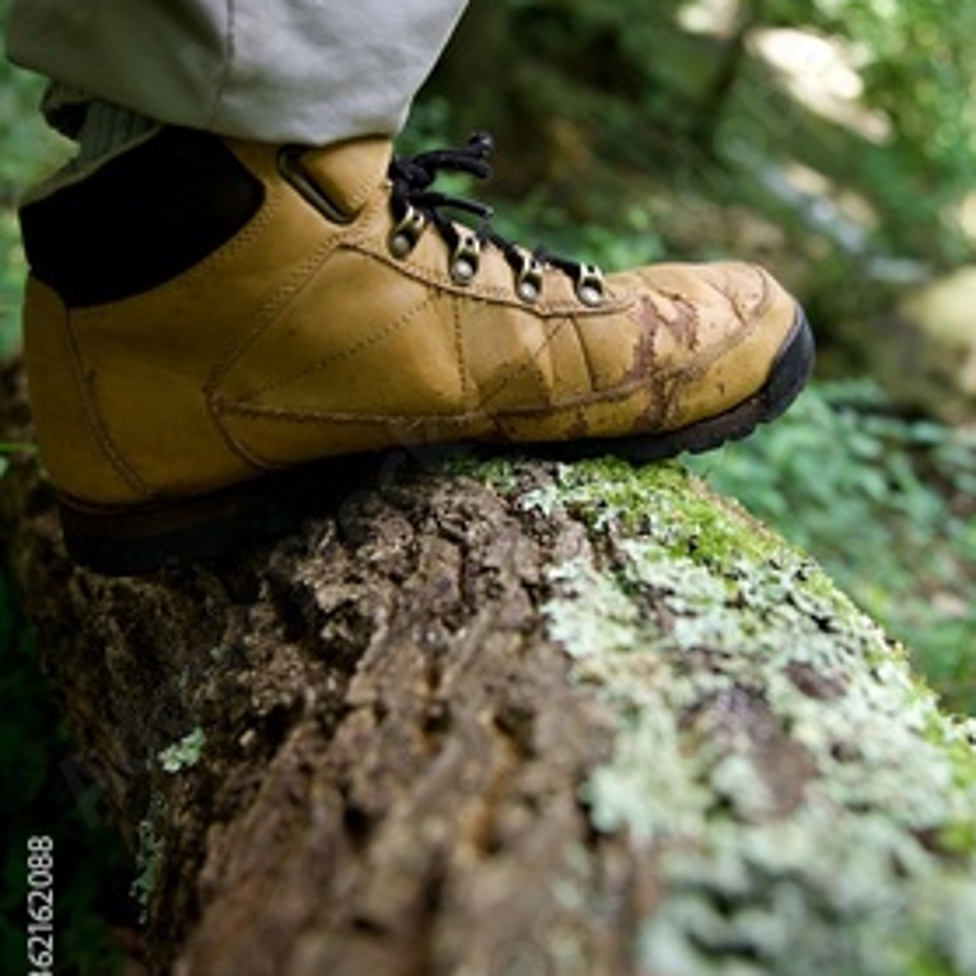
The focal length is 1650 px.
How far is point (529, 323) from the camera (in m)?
0.654
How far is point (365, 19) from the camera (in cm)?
57.5
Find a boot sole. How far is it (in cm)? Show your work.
Location: (351, 474)
Endpoints: (71, 550), (806, 383)
Span in the image = sqrt((806 - 71)^2 + (550 - 383)^2) = 754 px
True span ≈ 29.9 cm
Distance = focal length * true span / span in the image = 1650 * 29.9 / 754 = 65.4 cm
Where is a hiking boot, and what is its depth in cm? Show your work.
Location: (344, 341)
Endpoints: (29, 341), (806, 341)
Span in the image = 806 - 29 = 777 px
True span ≈ 29.6 cm
Distance = focal length * true span / span in the image = 1650 * 29.6 / 777 = 62.9 cm
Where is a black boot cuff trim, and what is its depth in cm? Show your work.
Location: (138, 218)
Endpoints: (33, 267), (246, 169)
Span in the image = sqrt((246 - 33)^2 + (267 - 169)^2) = 234 px
True span ≈ 8.3 cm
Distance = focal length * true span / span in the image = 1650 * 8.3 / 234 = 58.5 cm
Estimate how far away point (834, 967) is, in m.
0.409
